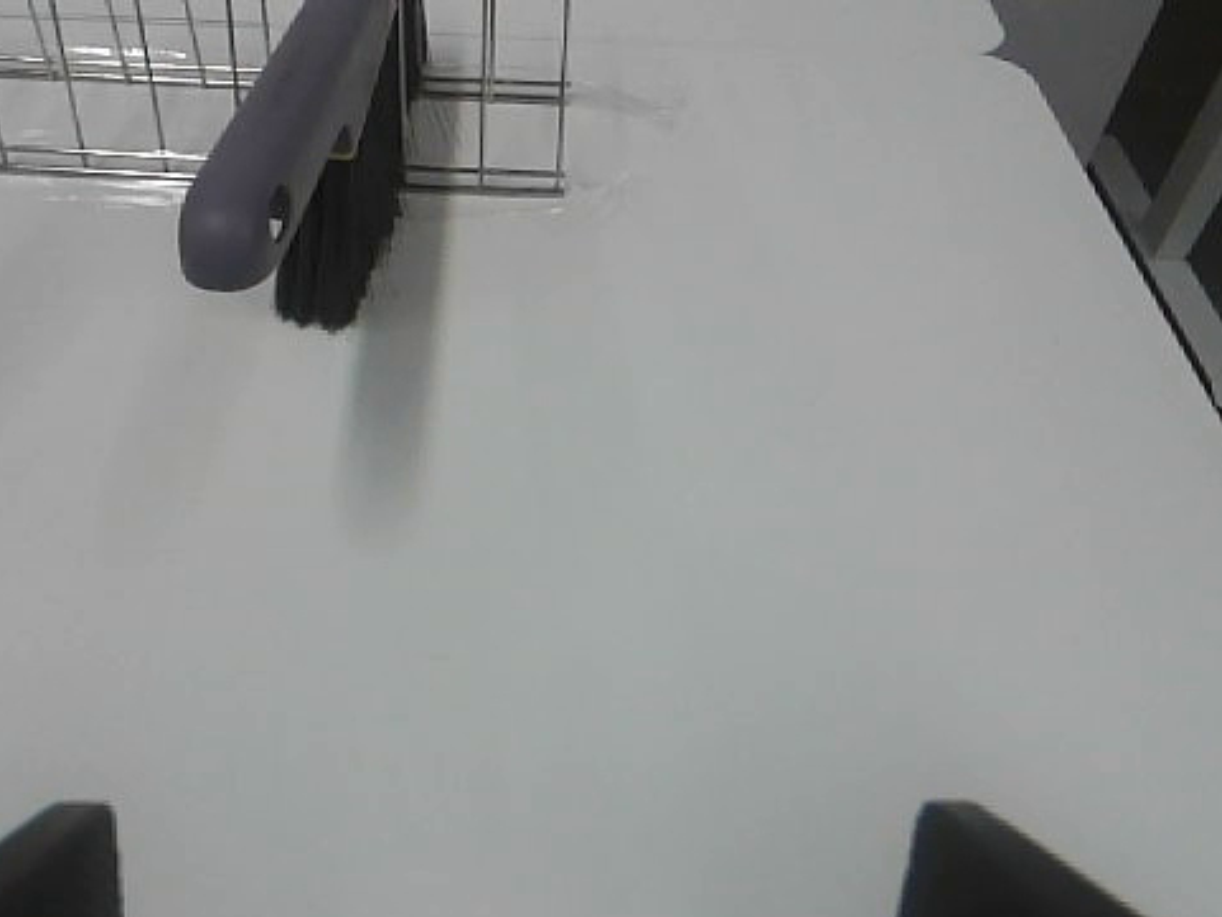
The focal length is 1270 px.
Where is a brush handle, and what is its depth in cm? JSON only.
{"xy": [303, 113], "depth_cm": 39.2}
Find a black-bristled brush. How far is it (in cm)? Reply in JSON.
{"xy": [298, 189], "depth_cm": 38.2}
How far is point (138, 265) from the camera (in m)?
0.547
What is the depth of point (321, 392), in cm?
50.1
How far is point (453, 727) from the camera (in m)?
0.404
